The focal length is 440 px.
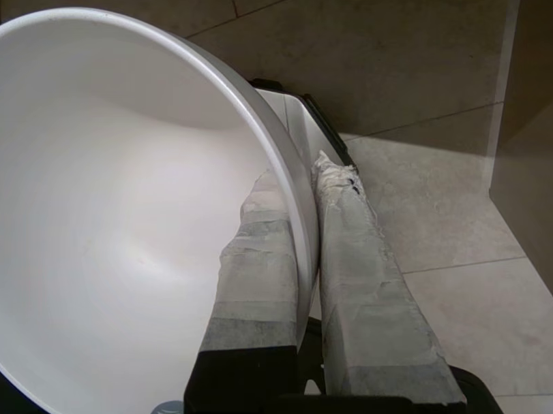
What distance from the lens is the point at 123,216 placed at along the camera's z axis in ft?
0.573

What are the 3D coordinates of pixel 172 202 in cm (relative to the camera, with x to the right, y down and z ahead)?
(-4.0, -0.2, 17.3)

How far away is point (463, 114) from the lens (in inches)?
35.74

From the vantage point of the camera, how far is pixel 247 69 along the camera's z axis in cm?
101.2

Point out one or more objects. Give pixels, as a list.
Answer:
- dish (88, 225)

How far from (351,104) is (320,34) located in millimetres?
166

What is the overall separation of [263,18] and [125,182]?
0.909 meters

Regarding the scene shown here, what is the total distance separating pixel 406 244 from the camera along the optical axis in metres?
1.006

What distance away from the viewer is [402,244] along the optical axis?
3.303 ft

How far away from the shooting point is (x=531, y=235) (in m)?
0.566

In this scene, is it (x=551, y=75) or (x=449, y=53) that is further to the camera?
(x=449, y=53)

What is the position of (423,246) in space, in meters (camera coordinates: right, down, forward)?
(0.329, 0.088, 0.996)

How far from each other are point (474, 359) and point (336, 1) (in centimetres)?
85.7

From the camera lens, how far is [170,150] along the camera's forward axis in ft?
0.543

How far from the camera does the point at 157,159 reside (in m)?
0.168

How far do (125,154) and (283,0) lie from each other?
905 millimetres
